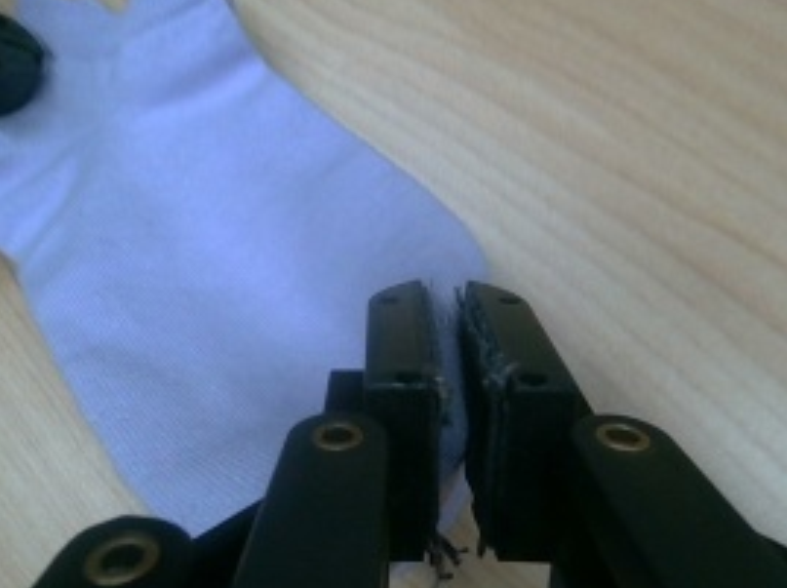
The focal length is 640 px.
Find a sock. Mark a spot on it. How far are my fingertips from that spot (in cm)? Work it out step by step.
Where the fingertips would meet: pixel (429, 346), depth ≈ 11.2 cm
Sock: pixel (200, 223), depth ≈ 16.4 cm
Forward = object depth - fingertip depth = 16.4 - 11.2 = 5.2 cm
Right of the fingertips ≈ -5.5 cm
Down from the fingertips ≈ -2.9 cm
Total distance = sqrt(forward^2 + right^2 + down^2) = sqrt(5.2^2 + (-5.5)^2 + (-2.9)^2) = 8.1 cm
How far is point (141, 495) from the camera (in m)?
0.134
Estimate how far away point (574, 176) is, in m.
0.169
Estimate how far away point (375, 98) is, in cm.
18.1
